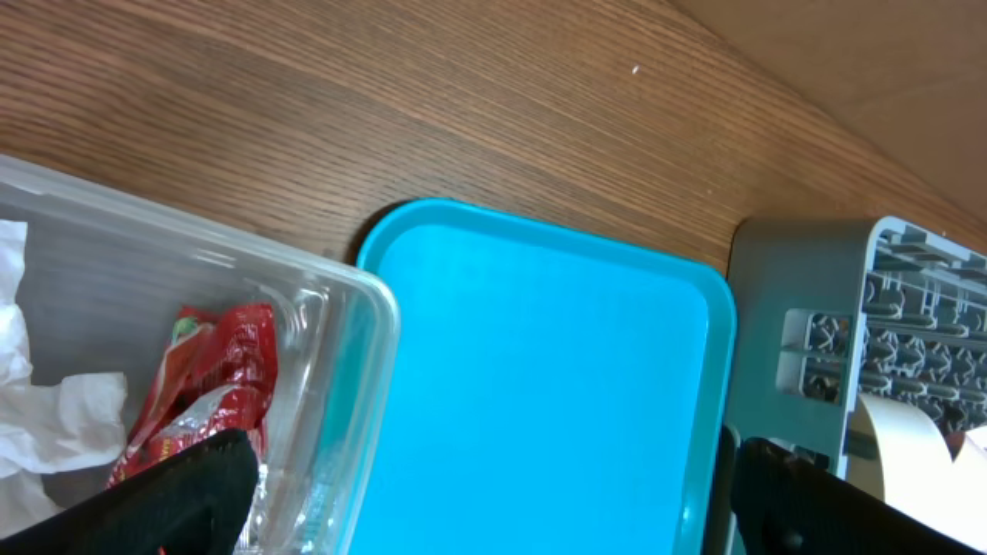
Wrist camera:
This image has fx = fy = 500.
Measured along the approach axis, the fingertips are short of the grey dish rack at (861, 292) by 223 mm.
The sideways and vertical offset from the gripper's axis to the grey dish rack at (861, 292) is 244 mm to the right and 81 mm down.
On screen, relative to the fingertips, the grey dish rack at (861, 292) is higher.
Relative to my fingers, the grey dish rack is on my right.
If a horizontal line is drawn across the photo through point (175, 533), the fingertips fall above it.
